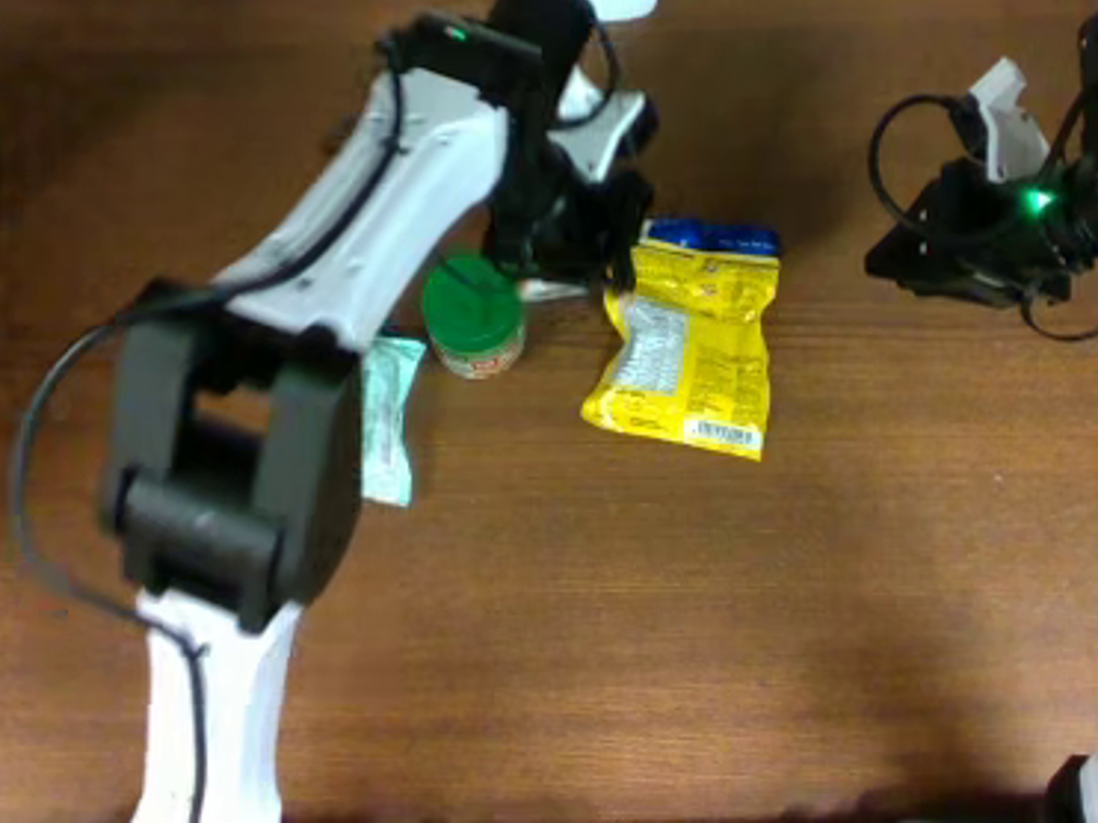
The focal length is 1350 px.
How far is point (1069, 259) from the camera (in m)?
0.745
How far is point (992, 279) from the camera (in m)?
0.769
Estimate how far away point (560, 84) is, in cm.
75.3
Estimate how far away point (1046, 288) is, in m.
0.790
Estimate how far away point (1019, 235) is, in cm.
75.3
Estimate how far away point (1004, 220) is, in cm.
75.9
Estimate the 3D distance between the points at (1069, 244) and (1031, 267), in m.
0.032
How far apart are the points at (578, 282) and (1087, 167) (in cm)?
29.5
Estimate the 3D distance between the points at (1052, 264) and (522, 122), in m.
0.313
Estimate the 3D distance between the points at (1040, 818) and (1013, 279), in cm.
29.0
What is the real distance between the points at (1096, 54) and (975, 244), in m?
0.121
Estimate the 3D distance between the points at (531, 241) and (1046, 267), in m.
0.292
